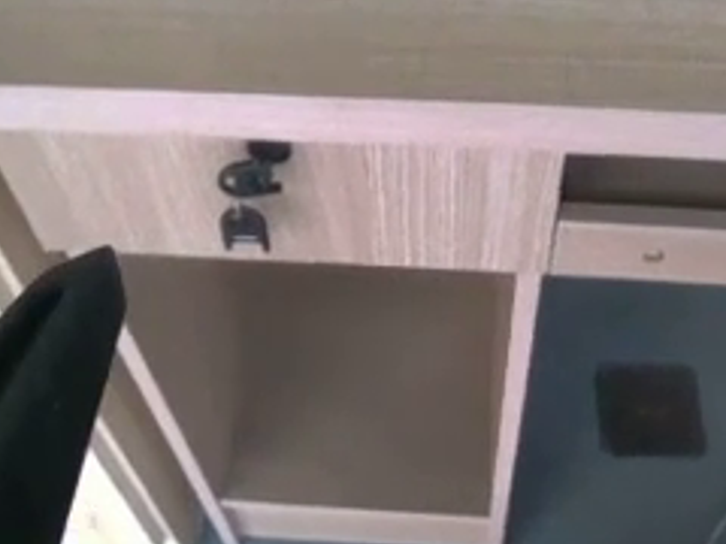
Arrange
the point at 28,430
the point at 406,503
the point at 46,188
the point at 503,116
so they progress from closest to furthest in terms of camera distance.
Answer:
the point at 28,430 < the point at 503,116 < the point at 46,188 < the point at 406,503

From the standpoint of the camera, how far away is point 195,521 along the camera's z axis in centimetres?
101.4

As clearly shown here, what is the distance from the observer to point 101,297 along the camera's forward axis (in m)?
0.127

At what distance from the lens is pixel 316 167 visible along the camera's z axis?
19.64 inches

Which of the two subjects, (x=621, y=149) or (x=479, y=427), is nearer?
(x=621, y=149)

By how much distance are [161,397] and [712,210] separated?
43.1 centimetres

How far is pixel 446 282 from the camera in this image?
108.8 centimetres

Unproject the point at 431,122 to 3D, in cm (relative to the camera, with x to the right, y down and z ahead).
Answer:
(3.0, -6.5, 44.2)

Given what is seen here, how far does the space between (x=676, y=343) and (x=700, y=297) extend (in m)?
0.075

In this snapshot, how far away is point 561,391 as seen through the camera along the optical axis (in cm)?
112.4

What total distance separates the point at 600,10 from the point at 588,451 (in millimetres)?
709

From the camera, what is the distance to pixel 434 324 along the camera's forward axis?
1.059 meters

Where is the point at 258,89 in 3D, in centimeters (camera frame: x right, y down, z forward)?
(-4.5, -7.9, 44.3)

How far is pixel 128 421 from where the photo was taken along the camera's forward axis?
0.804 meters

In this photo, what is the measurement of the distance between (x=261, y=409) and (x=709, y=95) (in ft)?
2.188

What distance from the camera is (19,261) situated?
0.602 meters

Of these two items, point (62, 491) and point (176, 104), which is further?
point (176, 104)

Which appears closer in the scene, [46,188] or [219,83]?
[219,83]

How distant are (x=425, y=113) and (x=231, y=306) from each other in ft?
1.793

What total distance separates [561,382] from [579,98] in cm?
73.8

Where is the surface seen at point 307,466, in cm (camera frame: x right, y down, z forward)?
(-5.5, 19.5, 97.3)

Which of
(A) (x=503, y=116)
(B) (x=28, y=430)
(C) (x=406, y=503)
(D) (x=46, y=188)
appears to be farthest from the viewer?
(C) (x=406, y=503)

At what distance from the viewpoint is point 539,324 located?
1.177 m
